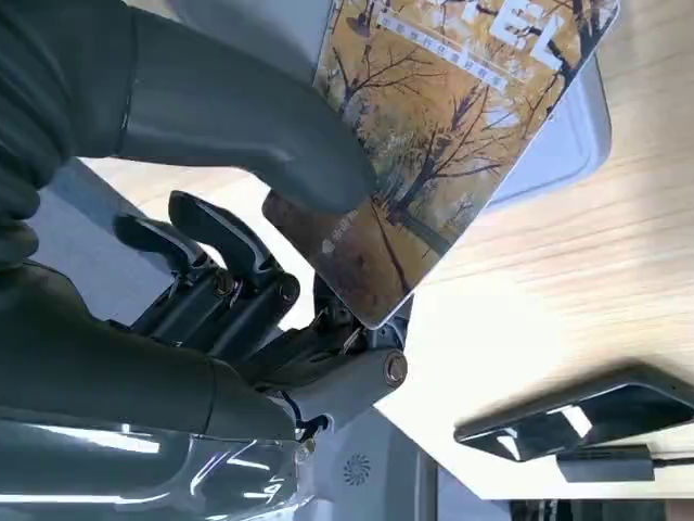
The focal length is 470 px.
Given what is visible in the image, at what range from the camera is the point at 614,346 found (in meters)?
0.236

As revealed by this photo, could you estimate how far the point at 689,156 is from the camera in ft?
0.490

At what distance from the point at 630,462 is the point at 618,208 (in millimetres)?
228

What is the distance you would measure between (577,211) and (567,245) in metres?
0.019

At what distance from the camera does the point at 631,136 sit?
148mm

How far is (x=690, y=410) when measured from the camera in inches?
9.89

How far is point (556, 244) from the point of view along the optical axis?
0.191 m

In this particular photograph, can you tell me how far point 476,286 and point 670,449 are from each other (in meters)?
0.228

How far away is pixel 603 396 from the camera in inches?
10.26

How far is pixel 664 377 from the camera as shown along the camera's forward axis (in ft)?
0.811

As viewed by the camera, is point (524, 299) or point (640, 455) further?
point (640, 455)

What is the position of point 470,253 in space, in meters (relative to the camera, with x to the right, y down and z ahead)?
(0.054, -0.003, 0.206)

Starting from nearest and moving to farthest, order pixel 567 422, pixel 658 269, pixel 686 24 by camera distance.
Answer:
pixel 686 24 → pixel 658 269 → pixel 567 422

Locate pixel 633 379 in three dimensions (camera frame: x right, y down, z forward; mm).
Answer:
(154, 64, 245)

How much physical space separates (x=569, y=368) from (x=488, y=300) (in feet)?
0.255

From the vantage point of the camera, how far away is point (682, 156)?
15.0 cm
